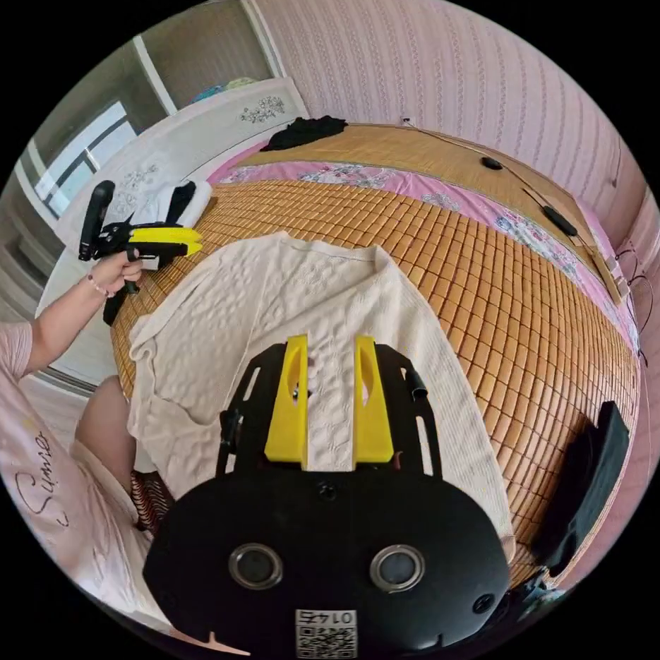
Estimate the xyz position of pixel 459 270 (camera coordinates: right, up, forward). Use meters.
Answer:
(0.259, 0.121, 0.337)

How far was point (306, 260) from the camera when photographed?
0.40m

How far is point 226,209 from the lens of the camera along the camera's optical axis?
2.024 ft

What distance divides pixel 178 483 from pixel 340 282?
1.618 feet

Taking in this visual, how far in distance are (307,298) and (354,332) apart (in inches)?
4.53

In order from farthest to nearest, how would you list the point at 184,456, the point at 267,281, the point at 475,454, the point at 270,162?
the point at 270,162, the point at 267,281, the point at 184,456, the point at 475,454

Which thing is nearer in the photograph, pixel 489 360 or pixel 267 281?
pixel 489 360

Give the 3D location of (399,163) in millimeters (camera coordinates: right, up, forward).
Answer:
(270, 643, 580)

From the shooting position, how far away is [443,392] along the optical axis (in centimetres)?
24.9

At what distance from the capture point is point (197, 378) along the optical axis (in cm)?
31.8

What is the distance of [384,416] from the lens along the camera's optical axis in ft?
0.23

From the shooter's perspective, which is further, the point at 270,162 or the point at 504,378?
the point at 270,162

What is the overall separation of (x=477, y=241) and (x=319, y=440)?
522 millimetres

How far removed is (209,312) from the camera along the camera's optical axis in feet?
1.27

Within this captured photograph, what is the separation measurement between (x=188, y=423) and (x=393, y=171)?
0.92 meters

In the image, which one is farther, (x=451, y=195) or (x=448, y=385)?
(x=451, y=195)

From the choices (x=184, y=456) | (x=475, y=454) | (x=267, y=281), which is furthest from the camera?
(x=267, y=281)

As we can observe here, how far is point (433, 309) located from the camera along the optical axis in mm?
311

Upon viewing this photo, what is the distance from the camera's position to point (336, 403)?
10.35 inches

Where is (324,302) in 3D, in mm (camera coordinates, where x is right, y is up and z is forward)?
(-10, 47, 335)

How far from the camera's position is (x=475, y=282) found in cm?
32.0

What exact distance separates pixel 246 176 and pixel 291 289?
34.41 inches

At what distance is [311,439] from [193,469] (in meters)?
0.23
